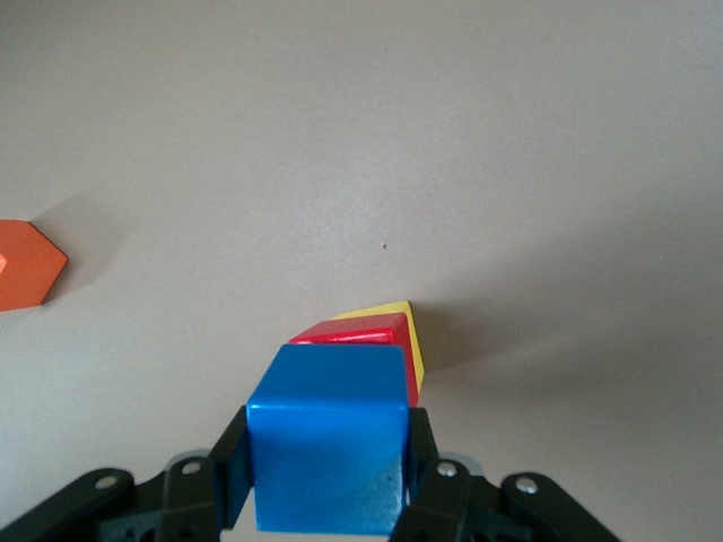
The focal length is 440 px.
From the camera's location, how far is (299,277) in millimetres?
297

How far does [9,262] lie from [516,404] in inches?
13.43

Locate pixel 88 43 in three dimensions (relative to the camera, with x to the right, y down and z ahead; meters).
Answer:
(-0.206, -0.171, 0.323)

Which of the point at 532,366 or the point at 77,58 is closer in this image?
the point at 532,366

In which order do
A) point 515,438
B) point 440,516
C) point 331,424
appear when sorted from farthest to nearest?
point 515,438 → point 331,424 → point 440,516

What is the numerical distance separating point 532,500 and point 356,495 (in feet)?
0.198

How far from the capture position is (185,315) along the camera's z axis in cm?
31.8

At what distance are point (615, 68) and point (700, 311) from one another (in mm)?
148

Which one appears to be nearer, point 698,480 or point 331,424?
point 331,424

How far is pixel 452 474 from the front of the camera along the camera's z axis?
112 mm

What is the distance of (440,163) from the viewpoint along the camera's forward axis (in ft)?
0.897

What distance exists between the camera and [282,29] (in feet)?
0.952

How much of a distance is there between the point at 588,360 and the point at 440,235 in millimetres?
117

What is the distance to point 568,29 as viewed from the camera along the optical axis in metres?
0.253

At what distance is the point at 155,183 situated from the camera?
0.317 m

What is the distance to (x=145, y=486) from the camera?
0.115 m

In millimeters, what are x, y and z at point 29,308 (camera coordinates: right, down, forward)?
(-268, 29, 347)

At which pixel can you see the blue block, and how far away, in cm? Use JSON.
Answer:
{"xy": [328, 451], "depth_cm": 13.9}
